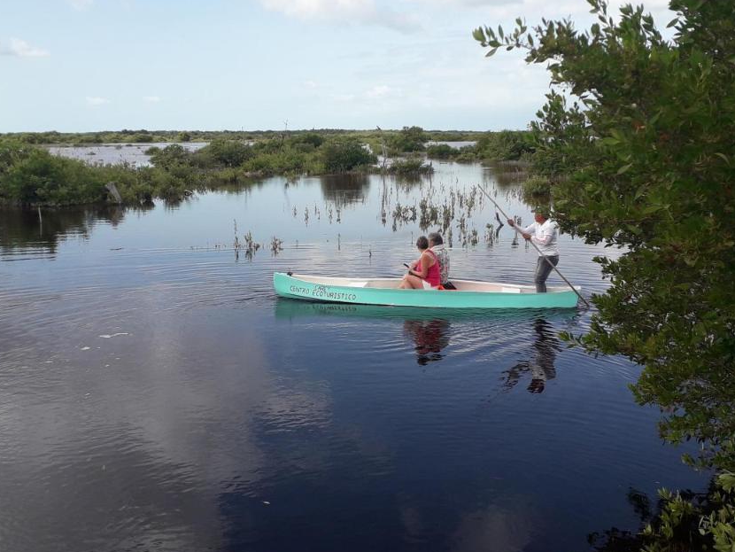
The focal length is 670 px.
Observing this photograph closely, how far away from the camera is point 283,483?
9.39 meters

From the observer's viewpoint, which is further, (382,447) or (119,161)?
(119,161)

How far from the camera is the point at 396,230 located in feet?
105

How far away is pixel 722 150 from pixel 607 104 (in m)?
1.36

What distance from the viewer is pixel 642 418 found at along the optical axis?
11409 mm

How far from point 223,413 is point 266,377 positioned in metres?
1.86

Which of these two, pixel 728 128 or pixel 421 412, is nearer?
pixel 728 128

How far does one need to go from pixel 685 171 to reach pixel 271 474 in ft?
23.5

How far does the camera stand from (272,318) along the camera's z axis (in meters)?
17.7

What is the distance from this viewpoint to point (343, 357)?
14711 mm

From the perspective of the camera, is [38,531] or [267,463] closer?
[38,531]

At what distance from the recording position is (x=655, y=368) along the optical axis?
6.18 meters

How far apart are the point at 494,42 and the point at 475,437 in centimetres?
674

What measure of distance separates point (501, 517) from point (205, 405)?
230 inches

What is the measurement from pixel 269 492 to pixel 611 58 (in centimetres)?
694

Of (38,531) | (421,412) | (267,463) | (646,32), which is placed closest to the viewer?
(646,32)

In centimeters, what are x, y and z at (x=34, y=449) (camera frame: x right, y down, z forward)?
(-511, 266, 1041)

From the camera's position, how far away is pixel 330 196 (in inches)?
1841

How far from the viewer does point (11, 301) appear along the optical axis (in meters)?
19.0

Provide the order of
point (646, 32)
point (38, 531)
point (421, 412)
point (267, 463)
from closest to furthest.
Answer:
point (646, 32)
point (38, 531)
point (267, 463)
point (421, 412)

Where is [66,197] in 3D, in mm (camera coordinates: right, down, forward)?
(-18379, -4837, 41250)

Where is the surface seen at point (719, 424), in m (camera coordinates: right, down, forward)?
(3.50, 1.48, 6.57)

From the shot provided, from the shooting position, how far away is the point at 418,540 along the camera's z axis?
8111 mm
